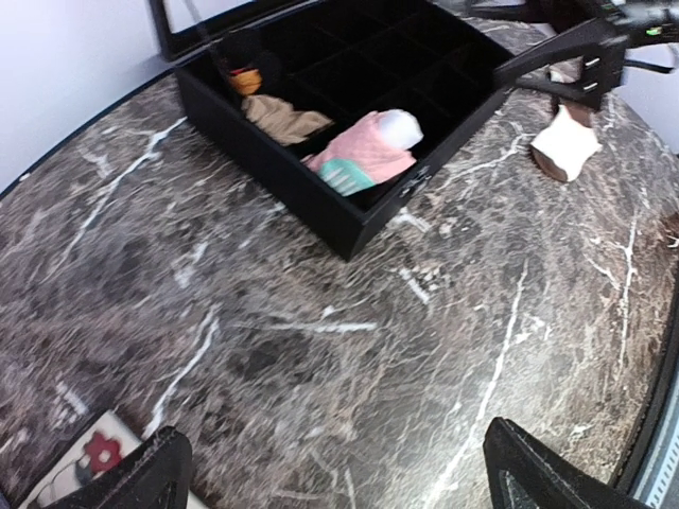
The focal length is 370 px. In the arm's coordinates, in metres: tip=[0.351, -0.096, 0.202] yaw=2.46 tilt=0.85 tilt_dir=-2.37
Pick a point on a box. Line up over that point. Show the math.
Box: at (357, 57)
Spot straight below the gripper: (308, 426)
Gap right in the image ≈ 0.046 m
Gap up in the image ≈ 0.358 m
Image right, in the arm's axes = (cos(yaw), sin(yaw)) = (cos(2.46), sin(2.46)) = (-0.777, 0.630)
Image up, in the arm's axes = (-sin(yaw), cos(yaw)) = (-0.630, -0.777)
Move = gap right · image right + gap up · image up = 0.046 · (-0.777, 0.630) + 0.358 · (-0.630, -0.777) = (-0.261, -0.249) m
Target = tip + move = (0.351, -0.096) + (-0.261, -0.249) = (0.090, -0.345) m
Distance to move = √((-0.261)² + (-0.249)²) = 0.361 m
Already lined up (within 0.02 m)? 0.361 ≥ 0.02, so no
